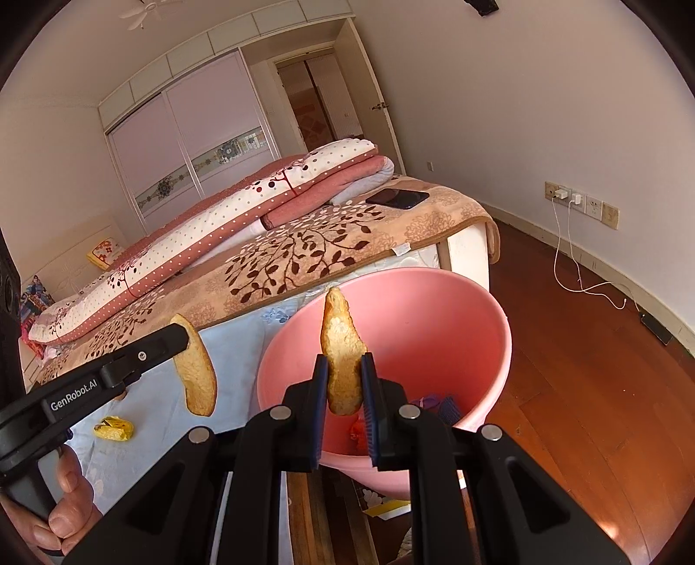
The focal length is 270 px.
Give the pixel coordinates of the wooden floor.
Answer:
[587,391]

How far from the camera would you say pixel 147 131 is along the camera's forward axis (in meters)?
1.826

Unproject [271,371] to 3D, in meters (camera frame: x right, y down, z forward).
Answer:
(-0.070, 0.072, 0.240)

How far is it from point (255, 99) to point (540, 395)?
293.3 cm

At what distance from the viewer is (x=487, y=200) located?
1471 millimetres

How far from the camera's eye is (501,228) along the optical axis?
1.315 m

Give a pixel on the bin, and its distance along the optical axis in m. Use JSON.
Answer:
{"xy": [478, 339], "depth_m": 0.235}

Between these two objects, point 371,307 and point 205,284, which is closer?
point 371,307

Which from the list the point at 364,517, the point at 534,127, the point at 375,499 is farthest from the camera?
the point at 534,127

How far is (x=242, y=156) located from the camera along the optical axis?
7.358ft

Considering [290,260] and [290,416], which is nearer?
[290,416]

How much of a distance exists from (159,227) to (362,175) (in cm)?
278.4

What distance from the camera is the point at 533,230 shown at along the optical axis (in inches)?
44.41

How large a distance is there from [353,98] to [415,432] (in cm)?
362.7

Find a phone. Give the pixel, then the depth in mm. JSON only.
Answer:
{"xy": [398, 198], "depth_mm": 551}

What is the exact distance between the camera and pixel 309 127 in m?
3.002

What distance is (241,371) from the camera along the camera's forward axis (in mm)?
285

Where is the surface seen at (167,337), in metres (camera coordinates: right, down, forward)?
(-0.108, 0.025, 0.135)

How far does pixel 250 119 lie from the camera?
206.6cm

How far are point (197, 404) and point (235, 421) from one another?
109 millimetres
